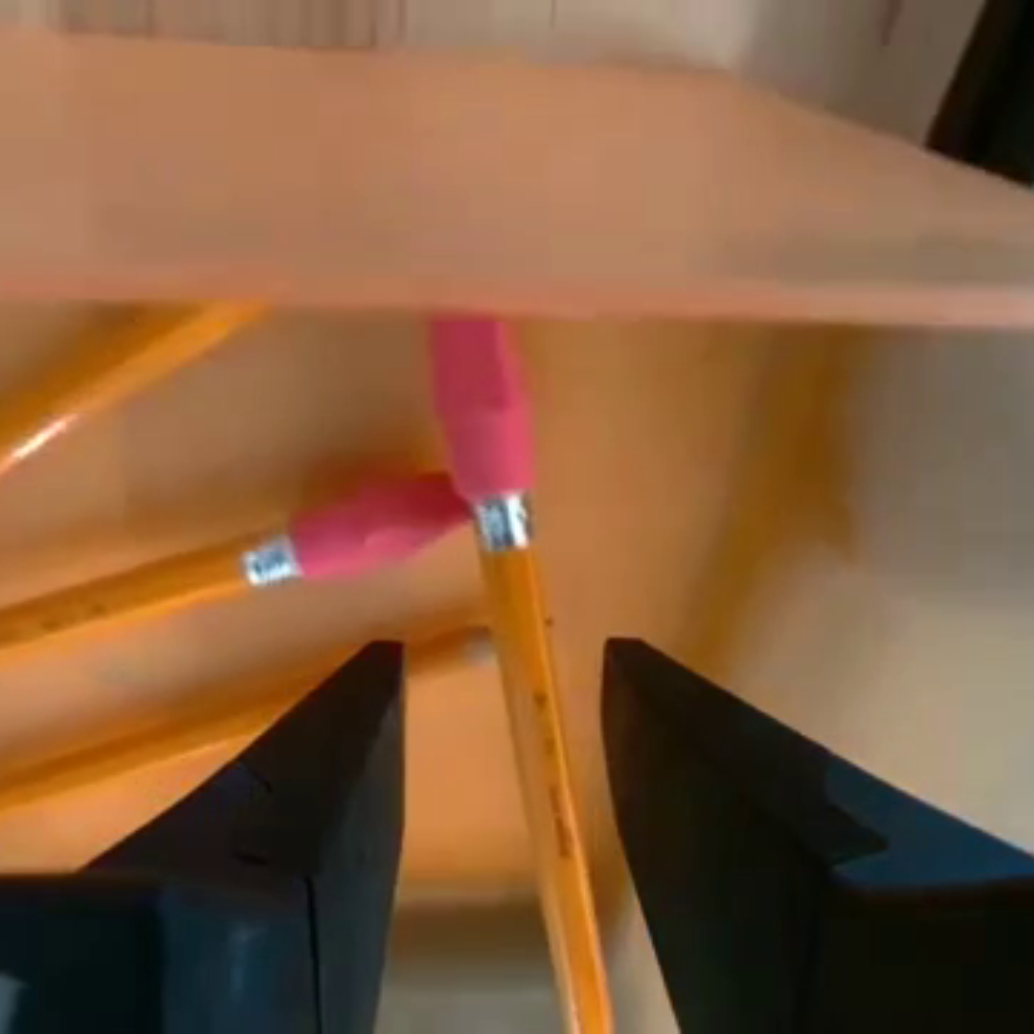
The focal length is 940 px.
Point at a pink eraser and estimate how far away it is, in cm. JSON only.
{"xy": [374, 527], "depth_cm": 12.7}
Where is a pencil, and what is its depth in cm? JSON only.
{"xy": [483, 420], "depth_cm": 11.4}
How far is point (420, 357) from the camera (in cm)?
12.2
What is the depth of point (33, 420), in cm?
12.0
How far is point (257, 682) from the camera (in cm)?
15.9
